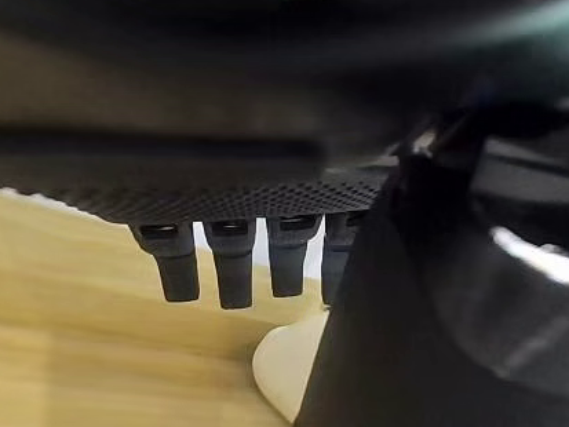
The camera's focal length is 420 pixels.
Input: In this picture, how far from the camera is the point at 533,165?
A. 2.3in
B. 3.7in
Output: A.
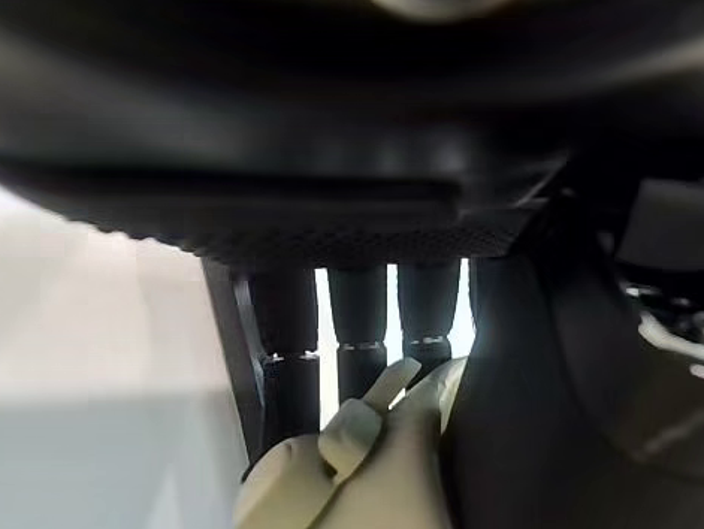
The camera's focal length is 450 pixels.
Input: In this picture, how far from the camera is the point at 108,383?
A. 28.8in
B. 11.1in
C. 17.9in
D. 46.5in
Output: B.
